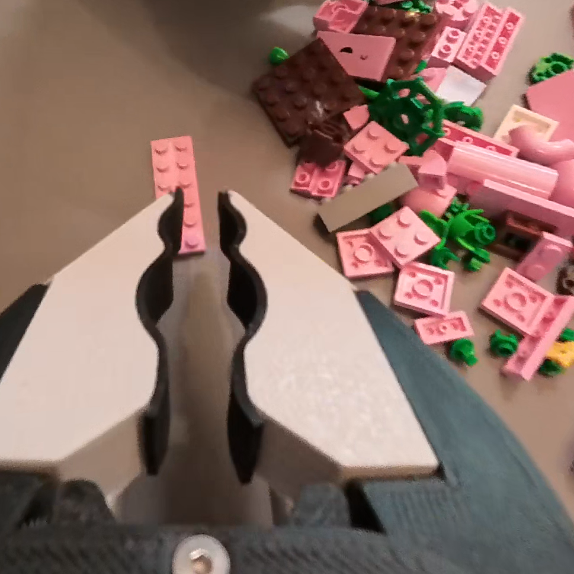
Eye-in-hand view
### From the camera, how far is the surface at (99, 293)? Give it in centimetres. Leave out the unit.
8.8

### Which is farther away in this picture, the surface at (571, 29) or the surface at (551, 300)?
surface at (571, 29)

### How far away does the surface at (316, 436) sit from the point where this was shot? Give it in centimetres. Leave out the unit.
7.1

### Distance, the surface at (410, 185) to the surface at (99, 293)? Give it in centimetres. Leave out the unit.
11.3

### what is distance between the surface at (472, 231) and the surface at (571, 29)
Give it in centimetres. Leave out the unit.
10.8

### Distance of the surface at (526, 378) from the lens? Give it in centimetres. Leave out the unit.
16.1

